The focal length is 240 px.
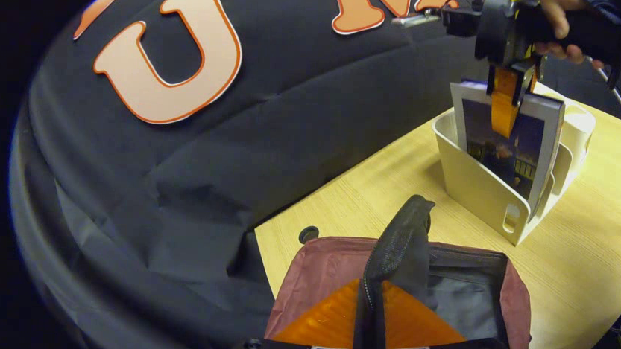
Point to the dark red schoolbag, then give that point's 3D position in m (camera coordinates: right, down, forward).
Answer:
(321, 268), at (0.012, 0.168, 0.352)

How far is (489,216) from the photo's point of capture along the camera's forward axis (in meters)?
0.333

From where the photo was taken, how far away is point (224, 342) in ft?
1.279

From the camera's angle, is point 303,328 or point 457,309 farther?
point 457,309

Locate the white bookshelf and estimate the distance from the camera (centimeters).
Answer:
[484,190], 31.2 centimeters

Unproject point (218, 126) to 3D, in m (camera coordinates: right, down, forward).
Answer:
(-0.196, -0.112, 0.465)

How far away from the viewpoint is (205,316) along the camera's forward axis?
420 millimetres

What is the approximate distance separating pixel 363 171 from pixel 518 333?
0.573m

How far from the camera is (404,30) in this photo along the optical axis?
0.418 meters

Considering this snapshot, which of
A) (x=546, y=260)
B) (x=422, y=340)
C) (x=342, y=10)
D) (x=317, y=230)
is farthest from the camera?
(x=317, y=230)

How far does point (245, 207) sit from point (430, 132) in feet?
1.925

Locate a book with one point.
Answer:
(504,142)

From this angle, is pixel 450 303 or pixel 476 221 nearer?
pixel 450 303

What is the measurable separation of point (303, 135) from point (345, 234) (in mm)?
269

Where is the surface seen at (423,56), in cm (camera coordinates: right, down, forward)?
(26.1, -34.4, 48.3)

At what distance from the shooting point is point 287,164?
573 millimetres

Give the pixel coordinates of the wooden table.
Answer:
(589, 249)

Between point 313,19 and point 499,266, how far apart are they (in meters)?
0.557

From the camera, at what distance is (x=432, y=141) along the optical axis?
613mm

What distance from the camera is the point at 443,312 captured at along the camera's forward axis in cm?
24.7

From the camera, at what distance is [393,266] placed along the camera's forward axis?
0.437 ft
